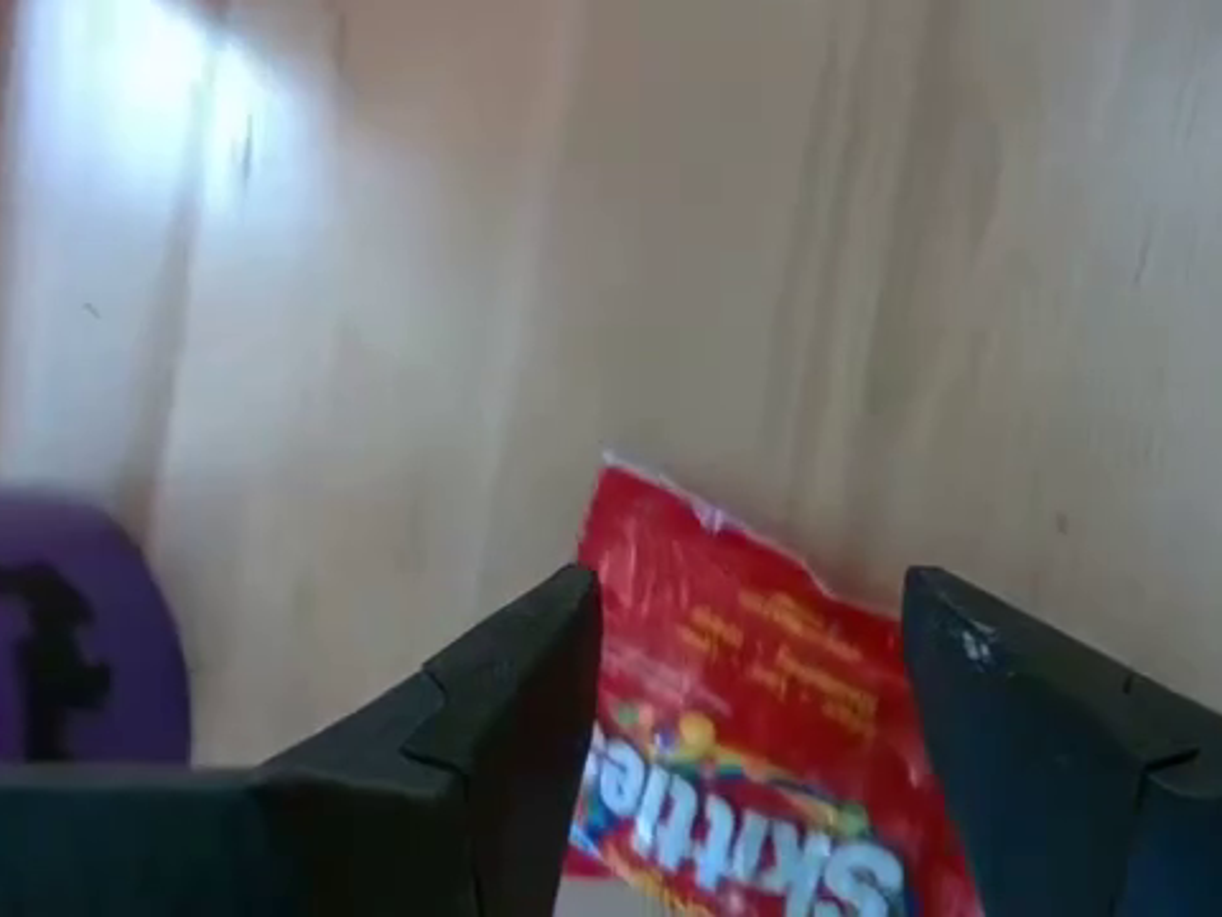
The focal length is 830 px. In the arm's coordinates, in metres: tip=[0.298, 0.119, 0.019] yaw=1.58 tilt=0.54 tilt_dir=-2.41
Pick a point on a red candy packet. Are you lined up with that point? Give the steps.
Red candy packet: pixel (744, 701)
Spot straight below the gripper: (794, 595)
Offset right in the picture: about -0.007 m
Offset up in the picture: about -0.015 m
Picture right, in the arm's axes = (cos(yaw), sin(yaw)) = (cos(1.58), sin(1.58)) = (-0.009, 1.000)
Picture up, in the arm's axes = (-sin(yaw), cos(yaw)) = (-1.000, -0.009)
Move = offset right * picture right + offset up * picture up = -0.007 * (-0.009, 1.000) + (-0.015) * (-1.000, -0.009) = (0.015, -0.007) m
New position = tip + move = (0.298, 0.119) + (0.015, -0.007) = (0.313, 0.112) m
Distance to move = sqrt(0.015^2 + (-0.007)^2) = 0.017 m
Lined up (within 0.02 m)? 0.017 < 0.02, so yes
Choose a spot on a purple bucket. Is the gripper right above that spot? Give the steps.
Purple bucket: pixel (6, 625)
Spot straight below the gripper: (794, 595)
Offset right in the picture: about -0.143 m
Offset up in the picture: about -0.009 m
Picture right, in the arm's axes = (cos(yaw), sin(yaw)) = (cos(1.58), sin(1.58)) = (-0.009, 1.000)
Picture up, in the arm's axes = (-sin(yaw), cos(yaw)) = (-1.000, -0.009)
Move = offset right * picture right + offset up * picture up = -0.143 * (-0.009, 1.000) + (-0.009) * (-1.000, -0.009) = (0.010, -0.143) m
New position = tip + move = (0.298, 0.119) + (0.010, -0.143) = (0.308, -0.024) m
Distance to move = sqrt(0.010^2 + (-0.143)^2) = 0.143 m
Lined up (within 0.02 m)? 0.143 >= 0.02, so no
